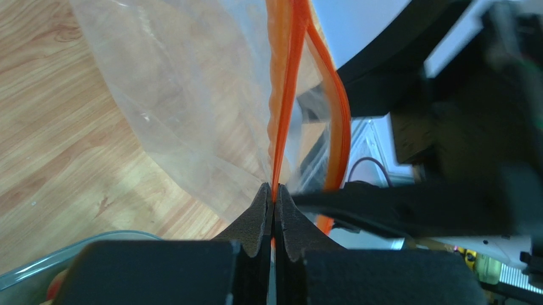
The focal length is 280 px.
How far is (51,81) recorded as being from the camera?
267mm

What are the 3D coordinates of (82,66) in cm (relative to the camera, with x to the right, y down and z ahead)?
(-20.1, -9.3, 28.4)

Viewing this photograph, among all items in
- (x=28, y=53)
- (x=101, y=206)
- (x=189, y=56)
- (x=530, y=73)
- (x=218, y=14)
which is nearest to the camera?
(x=530, y=73)

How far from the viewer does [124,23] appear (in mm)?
310

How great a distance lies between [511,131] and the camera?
9.9 centimetres

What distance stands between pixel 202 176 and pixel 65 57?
0.677ft

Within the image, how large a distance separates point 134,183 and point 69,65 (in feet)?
0.463

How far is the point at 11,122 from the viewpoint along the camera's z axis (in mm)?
249

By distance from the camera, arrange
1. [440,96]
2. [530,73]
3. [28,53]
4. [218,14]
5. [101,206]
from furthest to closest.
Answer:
[218,14] → [101,206] → [28,53] → [440,96] → [530,73]

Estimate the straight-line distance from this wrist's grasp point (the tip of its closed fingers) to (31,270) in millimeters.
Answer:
205

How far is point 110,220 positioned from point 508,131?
356 mm

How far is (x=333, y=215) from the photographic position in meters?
0.136

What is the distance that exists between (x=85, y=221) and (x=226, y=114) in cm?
22.3

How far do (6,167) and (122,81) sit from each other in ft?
0.442

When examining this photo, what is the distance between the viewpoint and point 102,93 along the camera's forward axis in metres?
0.299

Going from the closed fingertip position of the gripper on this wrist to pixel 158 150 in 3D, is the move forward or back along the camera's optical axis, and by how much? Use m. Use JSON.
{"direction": "forward", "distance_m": 0.197}

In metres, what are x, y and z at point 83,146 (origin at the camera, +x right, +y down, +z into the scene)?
(-0.203, -0.009, 0.289)

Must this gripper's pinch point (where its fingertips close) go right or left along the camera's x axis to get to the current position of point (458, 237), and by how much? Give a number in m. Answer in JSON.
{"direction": "right", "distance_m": 0.070}

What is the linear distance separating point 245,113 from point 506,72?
0.364m

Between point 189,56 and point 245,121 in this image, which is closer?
point 189,56

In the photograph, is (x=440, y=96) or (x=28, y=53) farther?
(x=28, y=53)

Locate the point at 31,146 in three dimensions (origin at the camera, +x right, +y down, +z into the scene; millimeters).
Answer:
(-233, -8, 259)

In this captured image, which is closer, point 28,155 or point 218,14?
point 28,155

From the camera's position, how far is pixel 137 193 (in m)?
0.332

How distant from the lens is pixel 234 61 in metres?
0.420

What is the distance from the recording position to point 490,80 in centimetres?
10.9

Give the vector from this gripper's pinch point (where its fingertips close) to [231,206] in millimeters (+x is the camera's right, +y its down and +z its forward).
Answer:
(-68, 61, 285)
